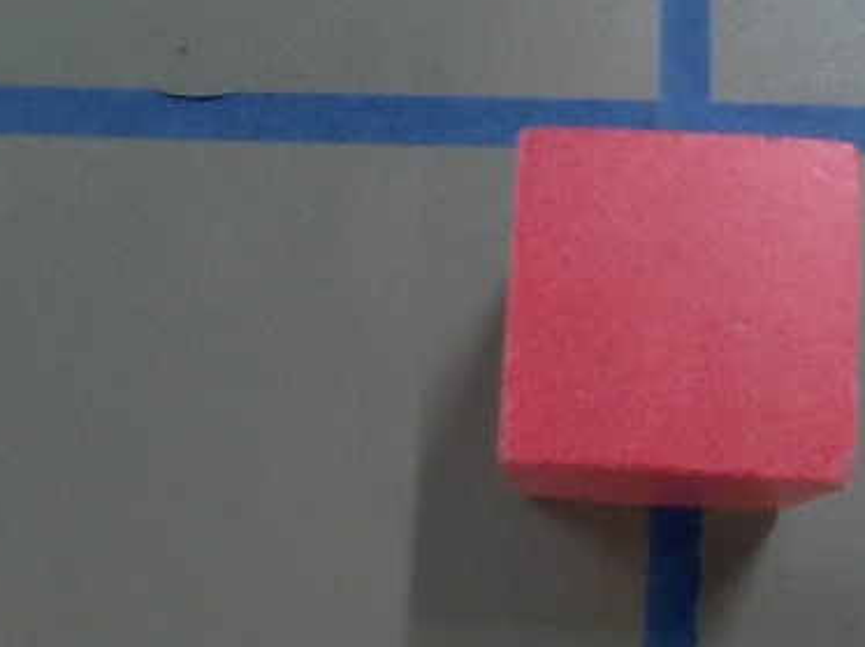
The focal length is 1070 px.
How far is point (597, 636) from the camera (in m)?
0.20
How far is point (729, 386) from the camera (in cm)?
14.9
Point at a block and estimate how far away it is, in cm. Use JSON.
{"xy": [682, 311], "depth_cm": 15.0}
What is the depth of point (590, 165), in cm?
15.3
